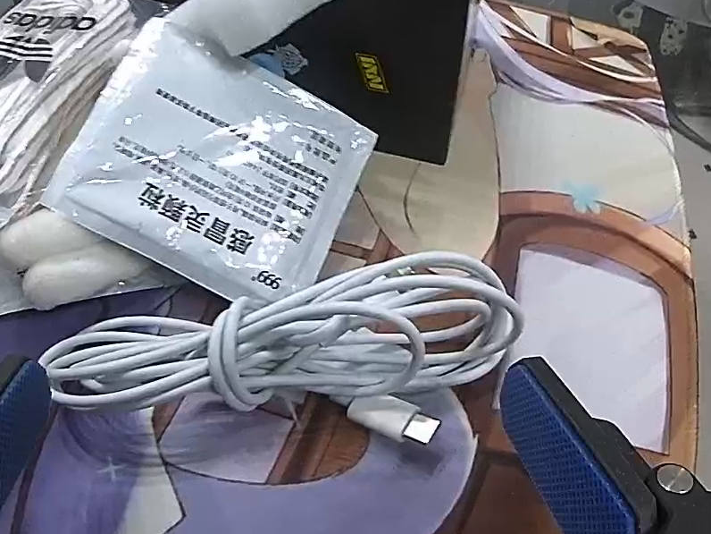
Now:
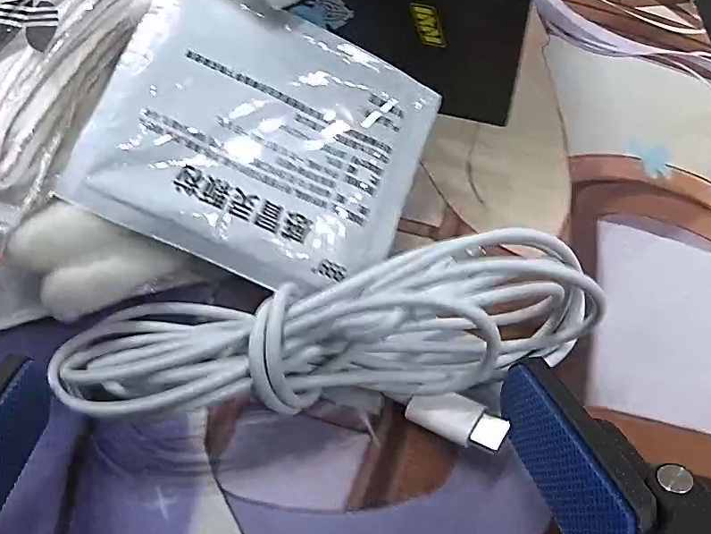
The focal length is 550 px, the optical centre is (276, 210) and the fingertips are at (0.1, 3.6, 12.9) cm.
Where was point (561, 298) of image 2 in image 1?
[488, 316]
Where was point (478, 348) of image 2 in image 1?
[408, 359]
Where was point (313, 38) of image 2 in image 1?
[267, 82]
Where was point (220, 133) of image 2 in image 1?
[180, 159]
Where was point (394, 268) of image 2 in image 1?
[335, 285]
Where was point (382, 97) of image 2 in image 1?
[323, 135]
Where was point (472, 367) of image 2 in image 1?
[401, 373]
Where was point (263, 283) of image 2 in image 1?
[214, 289]
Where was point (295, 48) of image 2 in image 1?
[248, 91]
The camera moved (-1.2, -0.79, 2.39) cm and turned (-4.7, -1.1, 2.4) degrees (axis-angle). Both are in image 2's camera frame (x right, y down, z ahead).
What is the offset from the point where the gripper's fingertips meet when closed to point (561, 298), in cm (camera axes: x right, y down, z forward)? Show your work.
In image 1: (488, 316)
Lens distortion: too large to triangulate
Depth ≈ 12.1 cm
Right of the camera ≈ 7.0 cm
Down from the camera ≈ 2.1 cm
From the fingertips = (right, down, depth) − fingertips = (7.0, 2.1, 12.1) − (0.1, 3.6, 12.9) = (6.9, -1.5, -0.8) cm
Would closing now pinch that exact spot? no
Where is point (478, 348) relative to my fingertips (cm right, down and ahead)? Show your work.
In image 1: (408, 359)
Lens distortion: too large to triangulate
Depth ≈ 11.4 cm
Right of the camera ≈ 4.5 cm
Down from the camera ≈ 3.1 cm
From the fingertips = (right, down, depth) − fingertips = (4.5, 3.1, 11.4) − (0.1, 3.6, 12.9) = (4.4, -0.5, -1.5) cm
Would closing now pinch that exact spot? maybe
